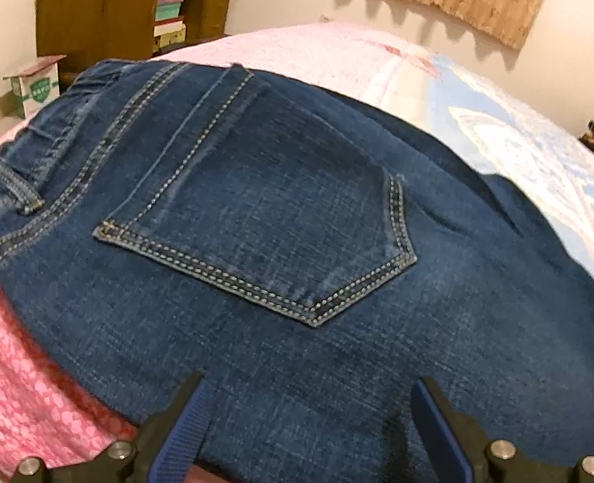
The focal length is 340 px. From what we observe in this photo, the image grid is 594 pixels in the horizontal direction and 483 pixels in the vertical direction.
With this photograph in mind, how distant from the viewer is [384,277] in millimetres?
218

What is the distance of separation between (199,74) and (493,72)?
2.208 metres

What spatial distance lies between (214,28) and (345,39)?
179.0 cm

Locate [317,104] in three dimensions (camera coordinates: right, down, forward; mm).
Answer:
(16, -112, 261)

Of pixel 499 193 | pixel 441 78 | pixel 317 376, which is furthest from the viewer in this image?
pixel 441 78

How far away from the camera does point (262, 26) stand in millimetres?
2008

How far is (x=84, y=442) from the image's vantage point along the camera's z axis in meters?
0.139

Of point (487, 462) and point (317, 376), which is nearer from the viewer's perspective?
point (487, 462)

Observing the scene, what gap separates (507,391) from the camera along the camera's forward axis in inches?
7.68

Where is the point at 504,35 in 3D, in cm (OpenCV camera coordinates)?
(120.7, -131.4, 148.3)

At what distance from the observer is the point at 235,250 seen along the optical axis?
0.201 metres

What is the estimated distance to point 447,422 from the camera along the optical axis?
8.1 cm

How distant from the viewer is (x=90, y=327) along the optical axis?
0.149 metres

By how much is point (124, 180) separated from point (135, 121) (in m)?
0.048

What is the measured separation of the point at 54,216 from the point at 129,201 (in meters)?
0.054

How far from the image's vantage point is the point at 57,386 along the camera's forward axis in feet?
0.485

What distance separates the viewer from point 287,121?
24.3cm

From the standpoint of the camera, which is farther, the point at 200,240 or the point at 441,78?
the point at 441,78

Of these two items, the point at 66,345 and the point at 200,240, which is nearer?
the point at 66,345

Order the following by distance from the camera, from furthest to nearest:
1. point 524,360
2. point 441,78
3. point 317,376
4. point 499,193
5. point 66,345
point 441,78 → point 499,193 → point 524,360 → point 317,376 → point 66,345

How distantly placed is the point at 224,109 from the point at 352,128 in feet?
0.337

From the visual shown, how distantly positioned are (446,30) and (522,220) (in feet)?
6.563

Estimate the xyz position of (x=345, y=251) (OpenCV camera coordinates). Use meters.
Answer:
(0.032, 0.007, 0.222)
